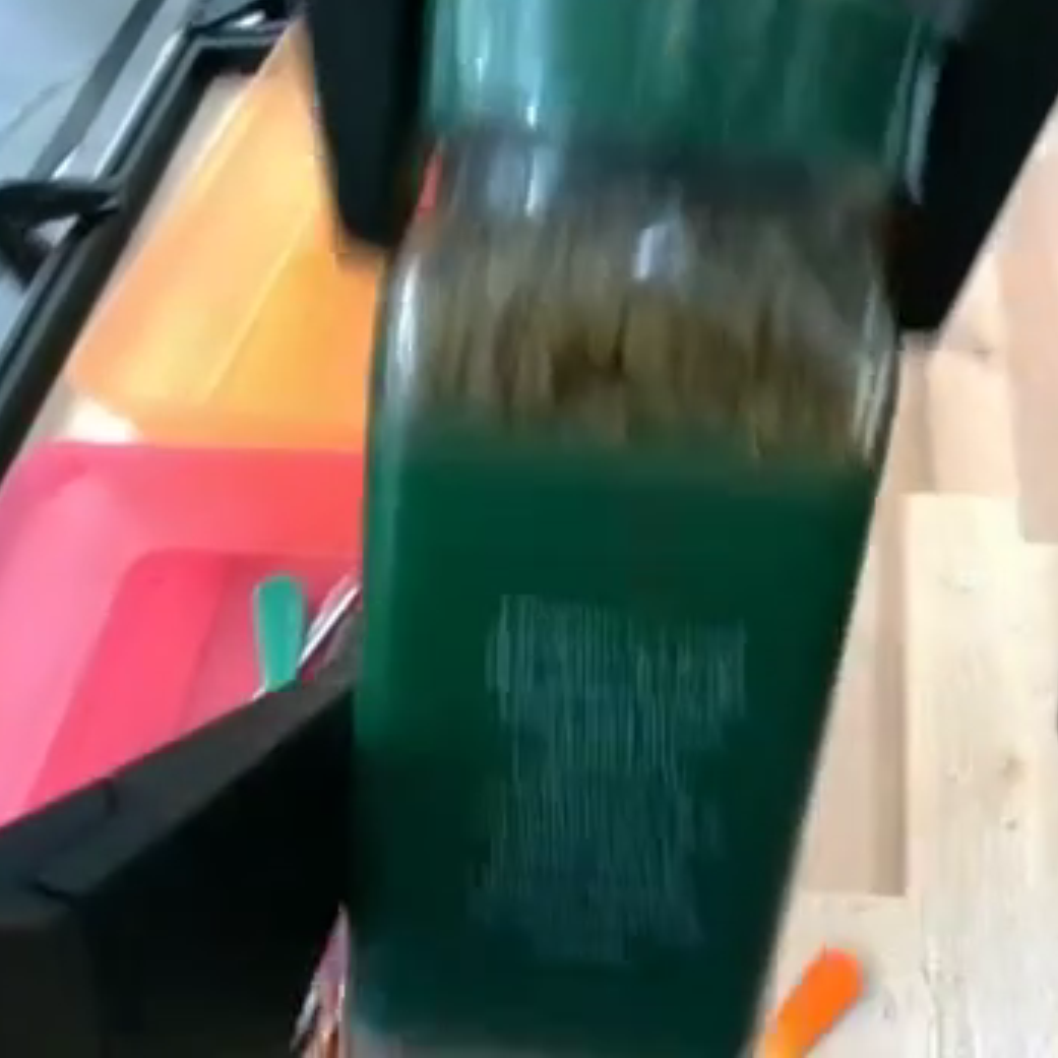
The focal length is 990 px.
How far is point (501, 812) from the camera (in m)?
0.083
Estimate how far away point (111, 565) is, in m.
0.417
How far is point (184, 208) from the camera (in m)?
0.453
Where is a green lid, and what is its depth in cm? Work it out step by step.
Pixel: (730, 56)
Edge pixels: (432, 30), (915, 69)
Size in pixels = √((915 − 432)² + (69 − 30)²) = 485 px
Real size ≈ 3.7 cm
Depth = focal length × real size ÷ size in pixels = 990 × 3.7 ÷ 485 = 7.6 cm
